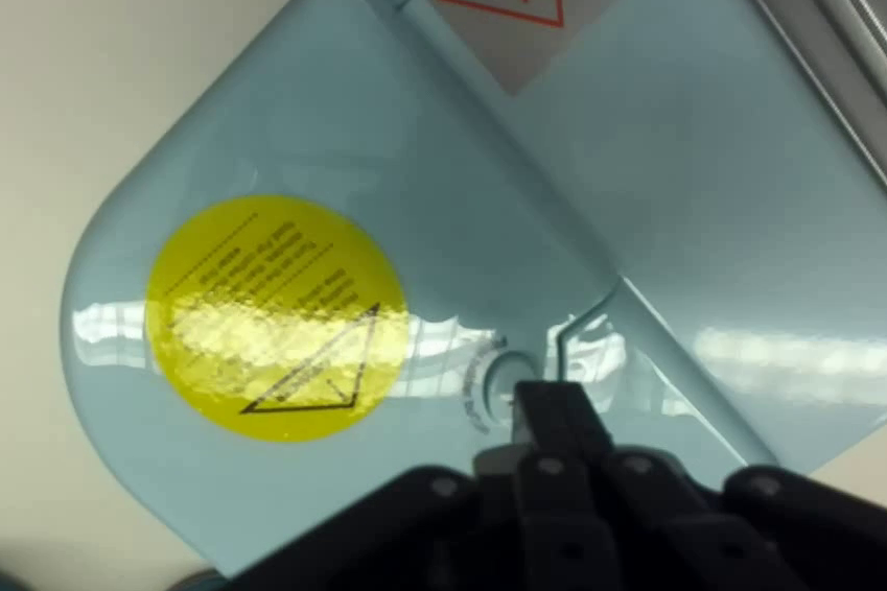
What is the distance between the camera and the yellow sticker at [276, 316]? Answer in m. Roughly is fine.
0.19m.

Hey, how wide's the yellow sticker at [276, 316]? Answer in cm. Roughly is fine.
7cm.

